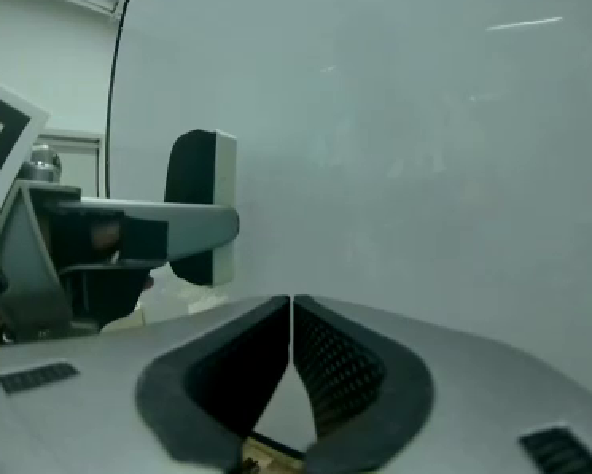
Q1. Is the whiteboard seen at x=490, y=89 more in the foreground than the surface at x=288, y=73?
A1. yes

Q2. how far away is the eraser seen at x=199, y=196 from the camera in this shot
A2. 6.2 in

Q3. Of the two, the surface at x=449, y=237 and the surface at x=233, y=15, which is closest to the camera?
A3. the surface at x=449, y=237

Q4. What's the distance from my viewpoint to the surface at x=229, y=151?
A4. 6.3 in

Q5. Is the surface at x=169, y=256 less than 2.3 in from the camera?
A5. no

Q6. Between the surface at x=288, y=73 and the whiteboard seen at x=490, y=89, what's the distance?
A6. 6.3 in

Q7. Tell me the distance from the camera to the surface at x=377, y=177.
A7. 6.4 in

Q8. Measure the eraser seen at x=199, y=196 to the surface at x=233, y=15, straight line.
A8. 8.8 in

